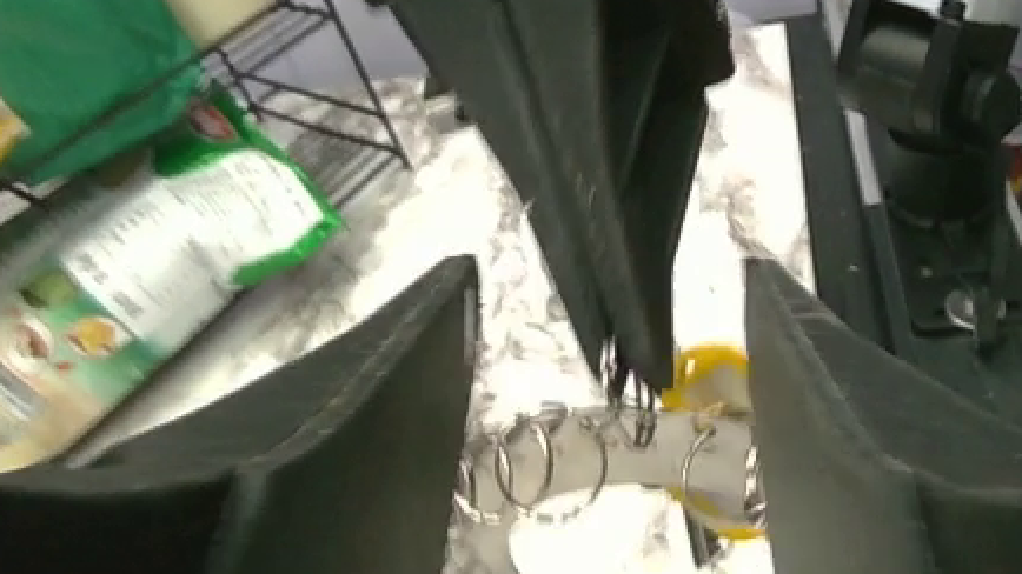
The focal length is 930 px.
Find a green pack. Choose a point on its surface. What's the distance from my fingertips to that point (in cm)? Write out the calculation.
Where the fingertips would meet: at (609, 280), depth ≈ 14.9 cm
Green pack: at (222, 212), depth ≈ 55.6 cm
Ahead = object depth - fingertip depth = 55.6 - 14.9 = 40.7 cm
Right of the fingertips ≈ -25.2 cm
Down from the fingertips ≈ 1.1 cm
Total distance = sqrt(ahead^2 + right^2 + down^2) = sqrt(40.7^2 + (-25.2)^2 + 1.1^2) = 47.9 cm
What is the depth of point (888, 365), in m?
0.098
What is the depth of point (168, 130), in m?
0.583
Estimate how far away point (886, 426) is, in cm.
8.0
